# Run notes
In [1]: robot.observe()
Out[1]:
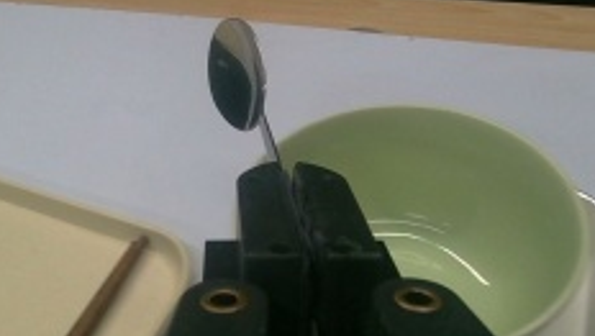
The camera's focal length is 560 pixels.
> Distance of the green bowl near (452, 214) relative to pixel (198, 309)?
205 millimetres
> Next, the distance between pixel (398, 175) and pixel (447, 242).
37 millimetres
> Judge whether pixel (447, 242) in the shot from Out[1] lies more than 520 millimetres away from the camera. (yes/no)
no
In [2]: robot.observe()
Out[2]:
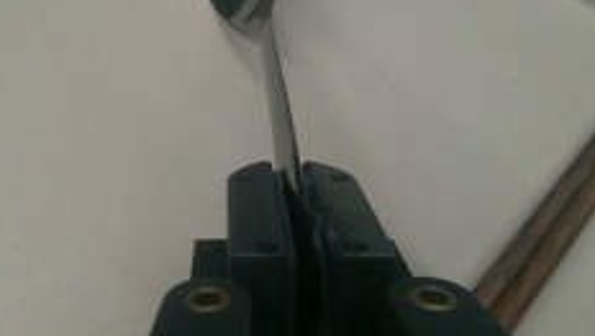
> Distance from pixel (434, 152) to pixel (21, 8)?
141 millimetres
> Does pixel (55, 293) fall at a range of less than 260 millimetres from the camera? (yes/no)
yes
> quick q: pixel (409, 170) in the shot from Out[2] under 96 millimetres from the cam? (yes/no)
no
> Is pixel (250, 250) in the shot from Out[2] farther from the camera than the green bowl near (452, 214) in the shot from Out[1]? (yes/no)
no
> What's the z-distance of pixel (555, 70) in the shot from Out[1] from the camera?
369 millimetres
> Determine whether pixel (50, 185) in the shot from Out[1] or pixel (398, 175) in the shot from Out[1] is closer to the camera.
pixel (398, 175) in the shot from Out[1]
